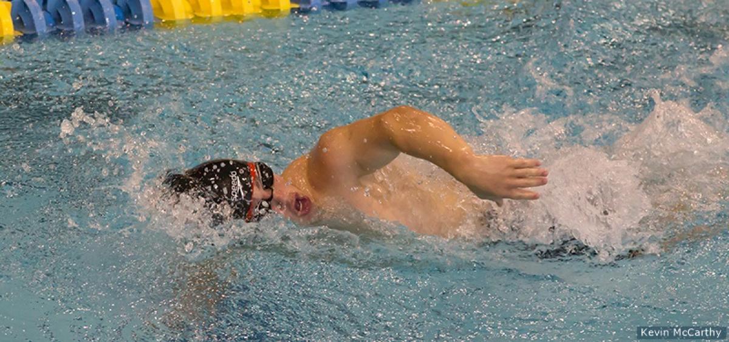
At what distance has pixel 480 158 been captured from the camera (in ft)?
13.3

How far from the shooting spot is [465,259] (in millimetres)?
5039

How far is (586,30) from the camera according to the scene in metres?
8.20

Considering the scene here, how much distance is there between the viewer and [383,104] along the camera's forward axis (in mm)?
7043

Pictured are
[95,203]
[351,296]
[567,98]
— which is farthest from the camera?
[567,98]

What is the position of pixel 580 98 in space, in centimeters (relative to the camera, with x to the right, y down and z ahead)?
(91, -31, 709)

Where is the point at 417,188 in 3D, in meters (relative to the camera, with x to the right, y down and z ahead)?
(0.16, 0.05, 5.17)

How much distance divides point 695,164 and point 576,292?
2.64 ft

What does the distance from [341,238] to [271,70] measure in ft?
8.37

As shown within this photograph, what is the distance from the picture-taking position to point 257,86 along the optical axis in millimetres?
7285

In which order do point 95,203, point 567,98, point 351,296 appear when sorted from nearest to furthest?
point 351,296 → point 95,203 → point 567,98

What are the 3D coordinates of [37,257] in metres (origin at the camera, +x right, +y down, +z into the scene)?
(-0.99, 0.26, 5.10)

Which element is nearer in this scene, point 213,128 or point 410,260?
point 410,260

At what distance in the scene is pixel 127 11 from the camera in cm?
868

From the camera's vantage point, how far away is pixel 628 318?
14.9 feet

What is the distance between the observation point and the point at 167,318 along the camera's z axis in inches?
182

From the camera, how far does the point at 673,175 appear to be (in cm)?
526

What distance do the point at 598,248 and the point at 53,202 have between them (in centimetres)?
190

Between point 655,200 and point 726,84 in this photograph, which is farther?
point 726,84

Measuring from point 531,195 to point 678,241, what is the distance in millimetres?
1197

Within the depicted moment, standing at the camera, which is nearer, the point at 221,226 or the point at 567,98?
the point at 221,226

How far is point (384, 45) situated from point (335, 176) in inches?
124

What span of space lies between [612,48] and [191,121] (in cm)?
221
